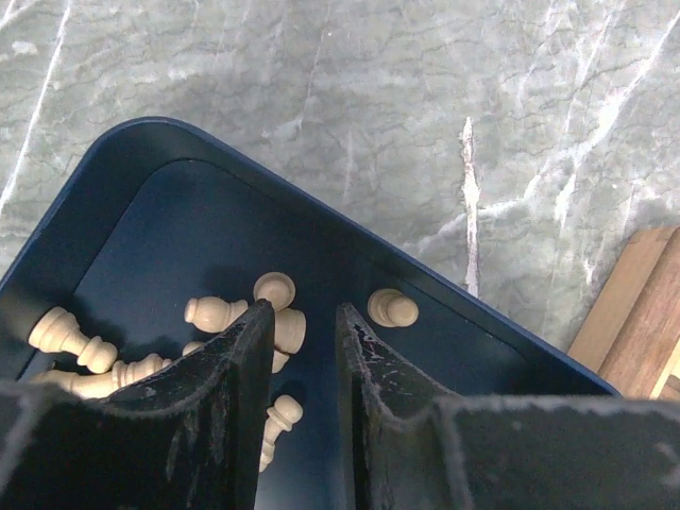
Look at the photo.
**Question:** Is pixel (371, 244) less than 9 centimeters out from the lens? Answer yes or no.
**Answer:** No

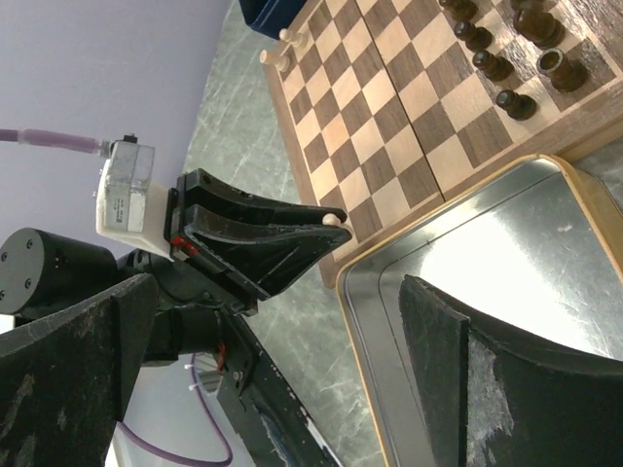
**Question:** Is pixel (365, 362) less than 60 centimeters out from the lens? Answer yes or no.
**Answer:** Yes

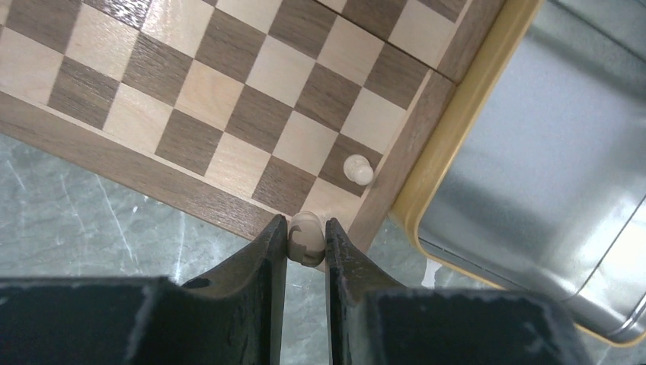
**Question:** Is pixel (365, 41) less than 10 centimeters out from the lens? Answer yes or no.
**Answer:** No

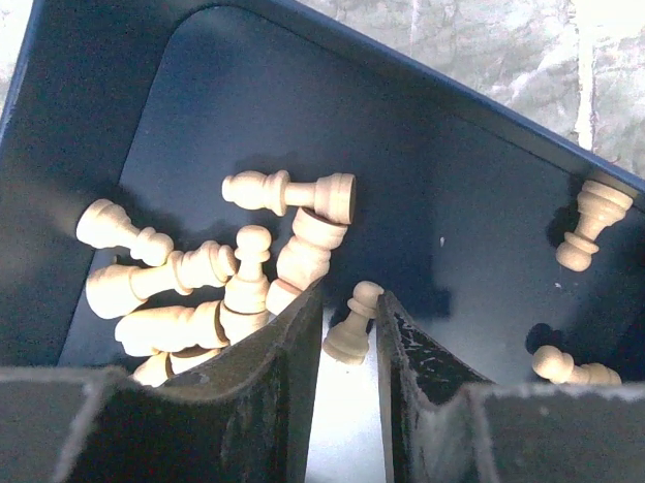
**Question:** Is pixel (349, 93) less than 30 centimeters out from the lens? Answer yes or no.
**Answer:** Yes

